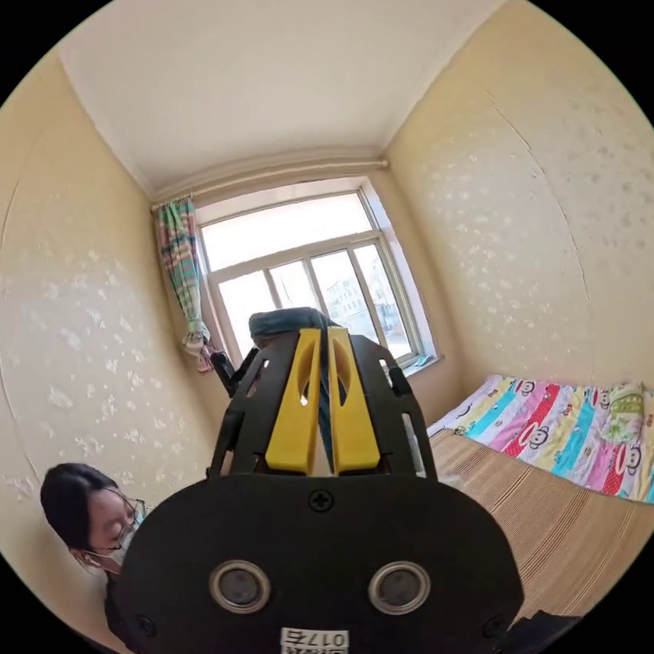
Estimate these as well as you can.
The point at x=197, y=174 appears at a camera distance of 1.398 m.
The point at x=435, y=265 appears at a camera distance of 1.899 m.
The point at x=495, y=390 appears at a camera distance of 1.369 m.
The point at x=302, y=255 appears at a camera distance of 1.838 m.
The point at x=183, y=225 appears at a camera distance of 1.312 m.
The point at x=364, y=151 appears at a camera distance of 1.812 m.
